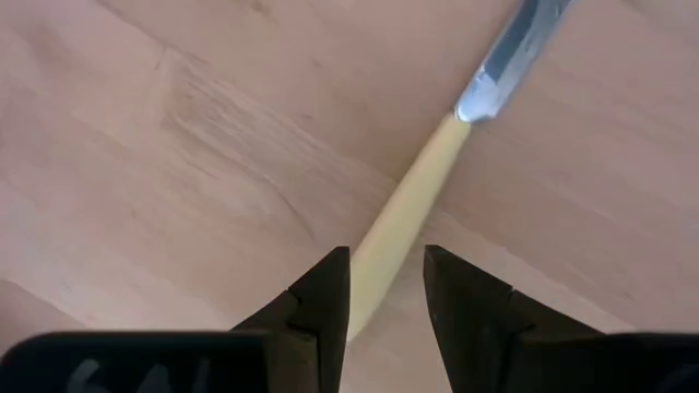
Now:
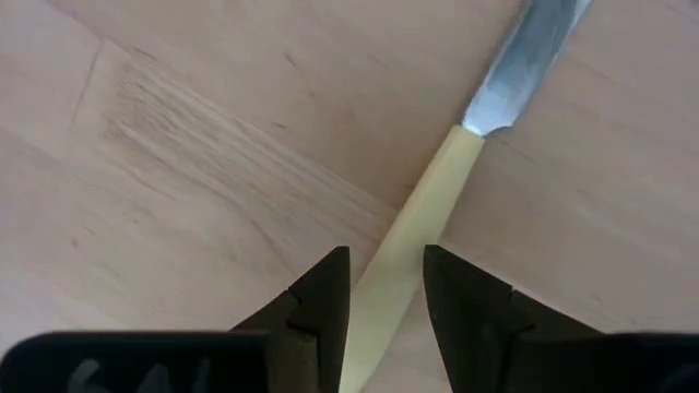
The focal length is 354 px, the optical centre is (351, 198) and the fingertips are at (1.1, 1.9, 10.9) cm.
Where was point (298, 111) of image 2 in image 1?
[319, 105]
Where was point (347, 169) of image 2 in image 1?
[360, 152]
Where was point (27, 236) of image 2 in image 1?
[96, 209]
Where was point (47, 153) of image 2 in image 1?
[114, 139]
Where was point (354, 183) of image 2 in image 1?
[365, 163]
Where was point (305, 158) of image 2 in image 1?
[326, 144]
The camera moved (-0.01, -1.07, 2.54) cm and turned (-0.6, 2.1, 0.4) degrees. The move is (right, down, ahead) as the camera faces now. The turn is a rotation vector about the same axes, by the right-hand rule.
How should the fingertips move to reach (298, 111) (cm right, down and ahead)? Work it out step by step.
Same point in image 1: (319, 105)
Lens distortion: small, but the point shifts too little to triangulate reliably
Estimated depth: about 12.0 cm
Right of the camera = (x - centre x) * depth / focal length = (298 - 351) * 12.0 / 354 = -1.8 cm
Down from the camera = (y - centre y) * depth / focal length = (111 - 198) * 12.0 / 354 = -2.9 cm
From the fingertips = (right, down, depth) - fingertips = (-1.8, -2.9, 12.0) - (1.1, 1.9, 10.9) = (-2.9, -4.8, 1.1) cm
Is that point where the fingertips would close? no
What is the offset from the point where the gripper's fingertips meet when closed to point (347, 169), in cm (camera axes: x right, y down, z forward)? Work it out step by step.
Same point in image 1: (360, 152)
Lens distortion: small
Corrected for the turn = (360, 152) rotated by (0.6, -2.1, -0.4) degrees = (347, 148)
Disparity in y = 148 - 169 = -21 px
Pixels from centre = 148 - 198 = -50 px
Depth = (focal length * move down - pixels from centre * move ahead) / disparity = (354 * (-1.07) - (-50) * 2.54) / (-21) = (-378.78 - (-127)) / (-21) = -251.78 / (-21) = 12.0 cm
Right of the camera = (x - centre x) * depth / focal length = (347 - 351) * 12.0 / 354 = -0.1 cm
Down from the camera = (y - centre y) * depth / focal length = (169 - 198) * 12.0 / 354 = -1.0 cm
From the fingertips = (right, down, depth) - fingertips = (-0.1, -1.0, 12.0) - (1.1, 1.9, 10.9) = (-1.2, -2.9, 1.1) cm
Is that point where the fingertips would close? no
